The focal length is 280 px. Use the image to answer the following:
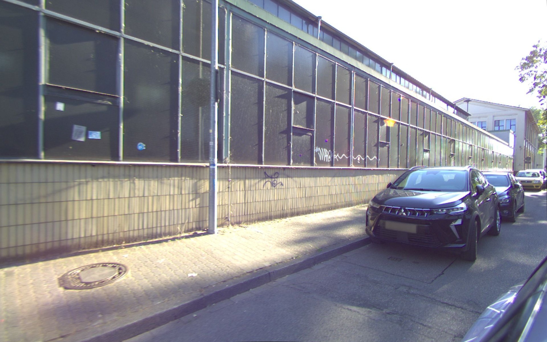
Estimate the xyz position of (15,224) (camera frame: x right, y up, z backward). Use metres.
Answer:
(-3.17, -0.68, -3.53)

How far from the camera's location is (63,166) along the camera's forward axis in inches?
153

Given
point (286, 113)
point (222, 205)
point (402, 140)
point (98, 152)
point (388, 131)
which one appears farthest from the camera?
point (402, 140)

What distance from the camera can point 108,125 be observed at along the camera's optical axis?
4337 millimetres

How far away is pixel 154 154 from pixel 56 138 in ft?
4.48

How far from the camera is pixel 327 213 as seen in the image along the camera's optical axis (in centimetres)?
789

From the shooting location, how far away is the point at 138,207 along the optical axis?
4.57 metres

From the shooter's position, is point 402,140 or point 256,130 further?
point 402,140

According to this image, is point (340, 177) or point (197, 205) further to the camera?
point (340, 177)

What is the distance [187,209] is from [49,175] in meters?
2.08

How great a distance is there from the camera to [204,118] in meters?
5.50

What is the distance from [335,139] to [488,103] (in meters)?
57.3

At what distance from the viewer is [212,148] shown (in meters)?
5.22

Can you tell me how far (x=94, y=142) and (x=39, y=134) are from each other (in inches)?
25.3

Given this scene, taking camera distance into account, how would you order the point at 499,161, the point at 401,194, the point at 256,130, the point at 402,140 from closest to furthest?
the point at 401,194, the point at 256,130, the point at 402,140, the point at 499,161

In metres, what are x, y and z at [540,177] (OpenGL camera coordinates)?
(19.96, -0.71, -20.83)

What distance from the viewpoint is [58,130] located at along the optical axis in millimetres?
3929

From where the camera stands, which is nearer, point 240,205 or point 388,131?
point 240,205

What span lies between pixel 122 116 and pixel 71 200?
1.40 meters

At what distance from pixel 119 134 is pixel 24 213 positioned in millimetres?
1546

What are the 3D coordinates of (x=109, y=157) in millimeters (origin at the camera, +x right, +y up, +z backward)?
(-2475, 147, -4377)

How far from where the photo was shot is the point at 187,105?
5.20 metres

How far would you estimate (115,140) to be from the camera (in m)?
4.40
